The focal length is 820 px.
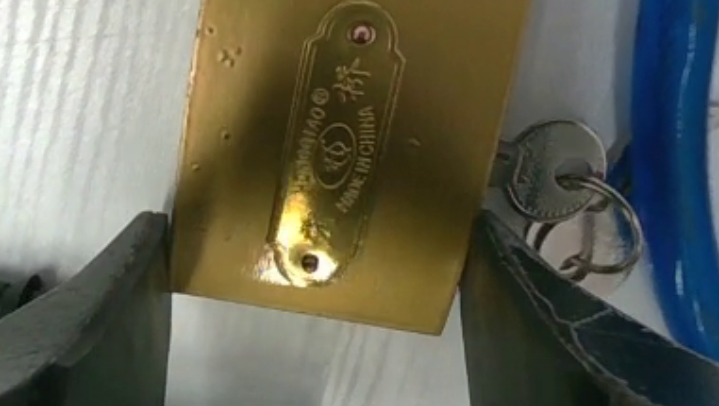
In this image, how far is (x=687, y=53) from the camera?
0.133 metres

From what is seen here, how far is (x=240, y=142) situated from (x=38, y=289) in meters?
0.058

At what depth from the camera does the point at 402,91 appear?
0.424 feet

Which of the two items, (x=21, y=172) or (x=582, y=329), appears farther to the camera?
(x=21, y=172)

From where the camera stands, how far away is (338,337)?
16.4 centimetres

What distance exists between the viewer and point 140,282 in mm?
113

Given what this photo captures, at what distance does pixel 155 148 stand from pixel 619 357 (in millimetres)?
96

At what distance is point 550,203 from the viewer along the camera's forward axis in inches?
5.83

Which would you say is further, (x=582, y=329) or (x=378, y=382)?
(x=378, y=382)

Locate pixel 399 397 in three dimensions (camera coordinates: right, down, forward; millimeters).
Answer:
(8, 39, 170)

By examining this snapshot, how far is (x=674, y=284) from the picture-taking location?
14.8cm

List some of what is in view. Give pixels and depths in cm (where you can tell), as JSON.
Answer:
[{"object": "brass padlock", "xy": [355, 114], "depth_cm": 13.0}, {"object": "blue cable lock", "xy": [684, 59]}, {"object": "ring", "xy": [636, 231]}]

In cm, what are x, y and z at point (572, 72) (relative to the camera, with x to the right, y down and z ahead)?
(3.8, -2.3, 14.5)

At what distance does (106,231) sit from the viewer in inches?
6.17

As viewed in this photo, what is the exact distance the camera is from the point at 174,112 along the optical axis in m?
0.148

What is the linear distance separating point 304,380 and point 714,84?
96 millimetres

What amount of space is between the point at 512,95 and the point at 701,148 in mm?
33
